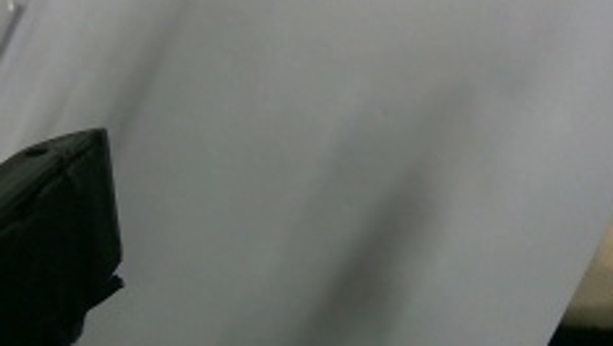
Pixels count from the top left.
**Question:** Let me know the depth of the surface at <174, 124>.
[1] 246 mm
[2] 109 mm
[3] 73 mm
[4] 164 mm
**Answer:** 4

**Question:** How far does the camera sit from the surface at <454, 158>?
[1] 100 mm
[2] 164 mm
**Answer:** 2

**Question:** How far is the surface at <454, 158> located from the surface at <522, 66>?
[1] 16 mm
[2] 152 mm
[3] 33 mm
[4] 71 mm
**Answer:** 3

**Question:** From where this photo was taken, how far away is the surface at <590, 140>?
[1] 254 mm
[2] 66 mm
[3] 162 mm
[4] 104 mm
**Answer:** 3

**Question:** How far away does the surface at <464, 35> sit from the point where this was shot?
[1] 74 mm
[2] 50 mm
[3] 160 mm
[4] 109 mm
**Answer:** 3

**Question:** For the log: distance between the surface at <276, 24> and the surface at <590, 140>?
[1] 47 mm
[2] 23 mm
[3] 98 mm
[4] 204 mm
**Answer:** 3

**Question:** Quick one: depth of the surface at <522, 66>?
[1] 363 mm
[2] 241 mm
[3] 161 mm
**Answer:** 3

